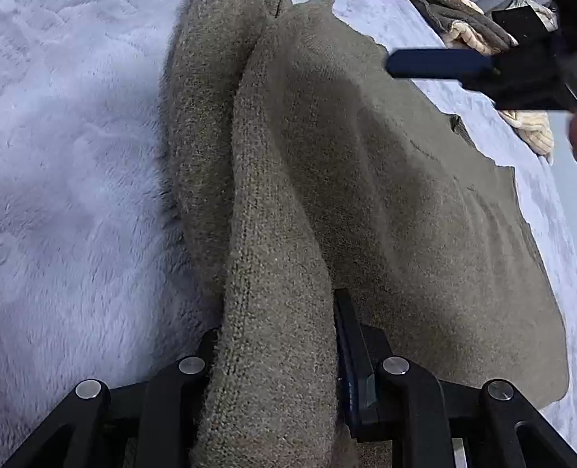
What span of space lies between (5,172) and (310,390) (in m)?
0.101

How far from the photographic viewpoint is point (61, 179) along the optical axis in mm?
86

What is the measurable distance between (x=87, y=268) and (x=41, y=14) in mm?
102

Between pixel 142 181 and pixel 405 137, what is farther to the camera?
pixel 405 137

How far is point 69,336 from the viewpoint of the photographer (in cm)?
7.4

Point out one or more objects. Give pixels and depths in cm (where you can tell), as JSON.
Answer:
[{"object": "lilac plush blanket", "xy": [11, 108], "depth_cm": 7.7}, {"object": "olive-brown knit garment", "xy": [380, 187]}]

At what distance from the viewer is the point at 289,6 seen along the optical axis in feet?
0.599

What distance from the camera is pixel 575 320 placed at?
471mm

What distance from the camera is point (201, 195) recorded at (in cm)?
10.4

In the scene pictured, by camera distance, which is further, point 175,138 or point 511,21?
point 511,21

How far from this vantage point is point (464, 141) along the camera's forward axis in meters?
0.317

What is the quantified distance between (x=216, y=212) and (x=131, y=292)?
3.6cm

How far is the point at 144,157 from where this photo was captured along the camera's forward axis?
0.108 m

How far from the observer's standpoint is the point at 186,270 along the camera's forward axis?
10.6cm

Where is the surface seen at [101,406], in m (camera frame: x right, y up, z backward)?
(-0.041, -0.039, -0.061)

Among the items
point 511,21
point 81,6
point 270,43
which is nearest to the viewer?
point 81,6

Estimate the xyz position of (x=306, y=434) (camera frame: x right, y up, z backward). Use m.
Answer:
(0.004, -0.045, -0.068)

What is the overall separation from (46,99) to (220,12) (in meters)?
0.084
